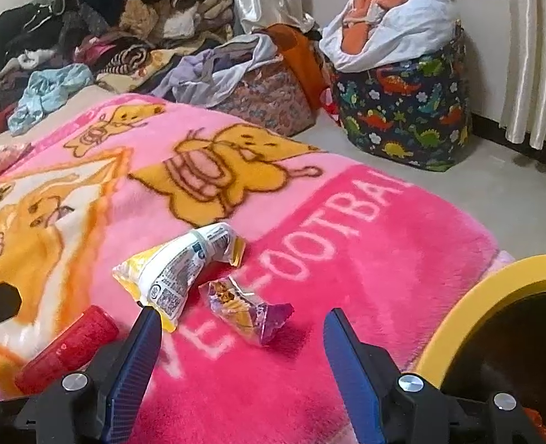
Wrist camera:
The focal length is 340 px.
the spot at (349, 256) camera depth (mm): 272
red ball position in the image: Can't see any red ball.
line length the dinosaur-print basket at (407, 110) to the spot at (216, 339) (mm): 1030
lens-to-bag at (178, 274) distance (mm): 251
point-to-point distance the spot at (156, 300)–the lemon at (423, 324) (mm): Lemon not visible.
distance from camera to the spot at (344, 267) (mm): 264
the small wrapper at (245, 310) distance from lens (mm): 217
